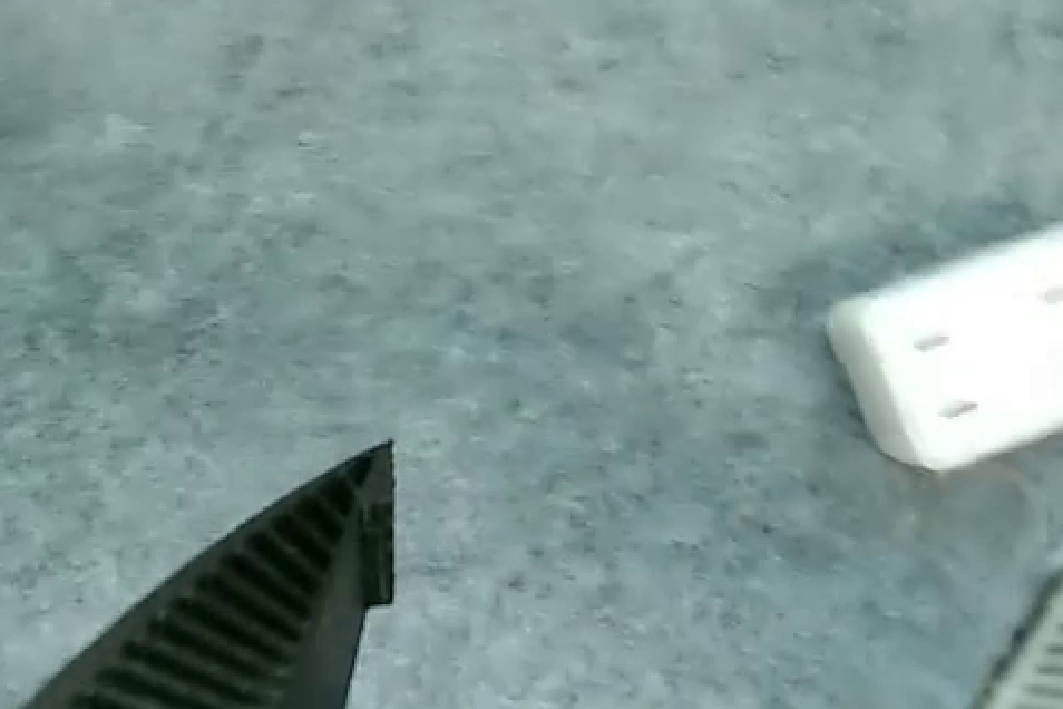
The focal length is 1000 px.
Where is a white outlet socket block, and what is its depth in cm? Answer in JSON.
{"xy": [983, 355], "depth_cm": 16.6}
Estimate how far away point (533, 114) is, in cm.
19.4
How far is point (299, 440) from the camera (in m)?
0.200
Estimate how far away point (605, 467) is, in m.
0.193
